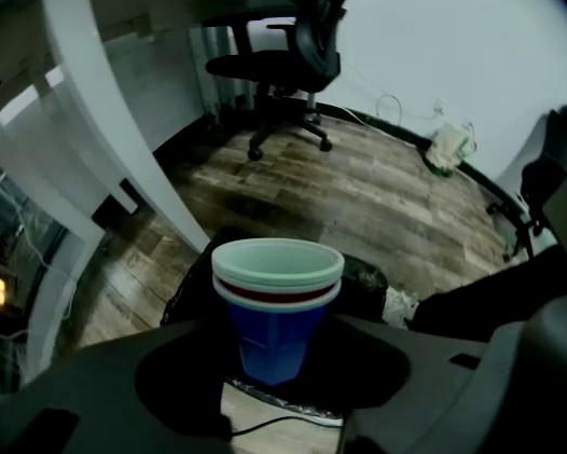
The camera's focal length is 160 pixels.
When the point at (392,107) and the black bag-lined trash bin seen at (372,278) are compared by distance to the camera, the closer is the black bag-lined trash bin seen at (372,278).
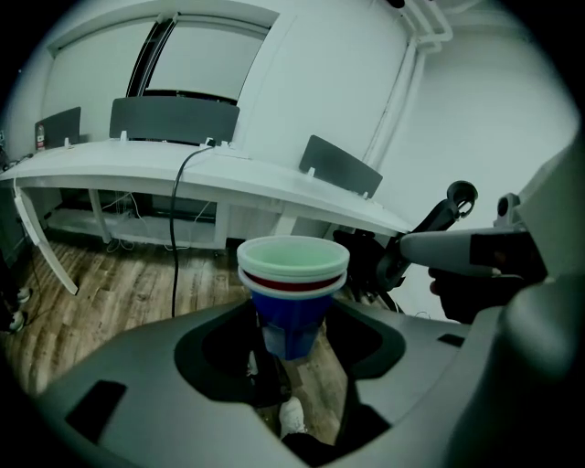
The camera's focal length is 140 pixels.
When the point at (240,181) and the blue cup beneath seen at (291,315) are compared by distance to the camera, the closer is the blue cup beneath seen at (291,315).
